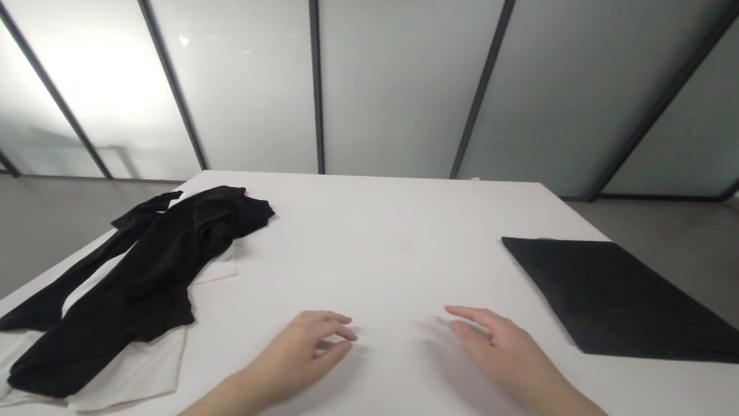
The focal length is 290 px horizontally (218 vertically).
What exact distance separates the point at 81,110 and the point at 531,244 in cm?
311.9

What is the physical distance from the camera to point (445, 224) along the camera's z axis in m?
0.780

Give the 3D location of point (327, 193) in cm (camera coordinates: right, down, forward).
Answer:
(-14.6, -6.2, 94.7)

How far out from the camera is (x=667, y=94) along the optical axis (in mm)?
2093

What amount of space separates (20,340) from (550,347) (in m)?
0.804

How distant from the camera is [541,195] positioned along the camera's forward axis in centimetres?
101.5

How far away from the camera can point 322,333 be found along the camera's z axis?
14.99 inches

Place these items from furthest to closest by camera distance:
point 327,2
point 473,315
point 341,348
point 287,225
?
1. point 327,2
2. point 287,225
3. point 473,315
4. point 341,348

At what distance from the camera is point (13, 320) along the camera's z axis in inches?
16.54

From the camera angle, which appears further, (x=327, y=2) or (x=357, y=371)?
(x=327, y=2)

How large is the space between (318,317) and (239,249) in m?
0.326

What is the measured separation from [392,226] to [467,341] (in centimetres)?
39.7

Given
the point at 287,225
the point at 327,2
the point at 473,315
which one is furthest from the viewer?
the point at 327,2

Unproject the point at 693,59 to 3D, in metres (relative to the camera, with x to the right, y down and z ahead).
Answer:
(1.795, -1.112, 1.923)

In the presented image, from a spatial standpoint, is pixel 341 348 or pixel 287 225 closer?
pixel 341 348

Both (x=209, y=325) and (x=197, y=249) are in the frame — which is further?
(x=197, y=249)

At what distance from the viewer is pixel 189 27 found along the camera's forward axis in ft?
5.113

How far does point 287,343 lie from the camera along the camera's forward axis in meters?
0.360

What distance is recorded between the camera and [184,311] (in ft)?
1.483

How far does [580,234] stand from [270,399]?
80.5 cm

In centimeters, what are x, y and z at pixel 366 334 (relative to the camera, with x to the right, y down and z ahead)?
(-0.9, 26.7, 47.0)

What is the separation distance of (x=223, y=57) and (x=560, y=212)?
6.776ft

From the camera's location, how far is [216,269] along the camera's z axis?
0.569m
